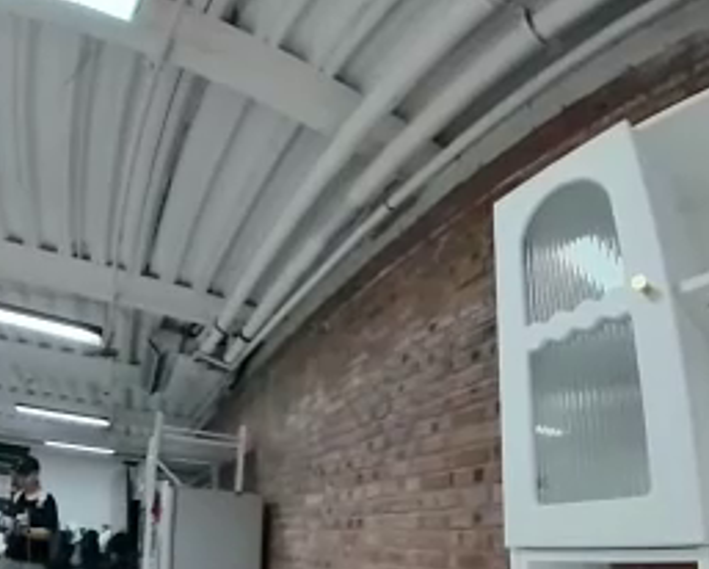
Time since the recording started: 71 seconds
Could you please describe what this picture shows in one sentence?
A tilted view of an indoor space with a white cabinet with ribbed glass panes on the right, a brick wall, white pipes along a ceiling with lights, and a person in the background at the lower left.
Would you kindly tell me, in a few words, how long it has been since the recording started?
71 seconds
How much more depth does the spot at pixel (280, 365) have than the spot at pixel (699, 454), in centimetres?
244
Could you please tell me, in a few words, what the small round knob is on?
On the white cabinet door
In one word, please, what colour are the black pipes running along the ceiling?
White
